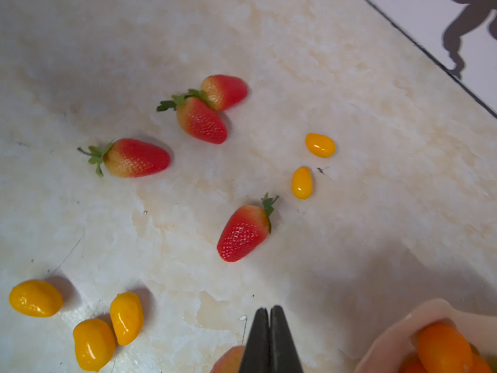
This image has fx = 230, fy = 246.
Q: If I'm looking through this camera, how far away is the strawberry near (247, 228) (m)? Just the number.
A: 0.228
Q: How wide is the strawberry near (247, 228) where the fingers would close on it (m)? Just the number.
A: 0.039
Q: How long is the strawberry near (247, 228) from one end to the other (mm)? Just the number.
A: 90
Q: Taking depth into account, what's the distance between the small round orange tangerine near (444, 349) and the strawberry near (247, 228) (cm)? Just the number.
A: 19.8
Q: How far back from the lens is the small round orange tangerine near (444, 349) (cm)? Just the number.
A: 19.9
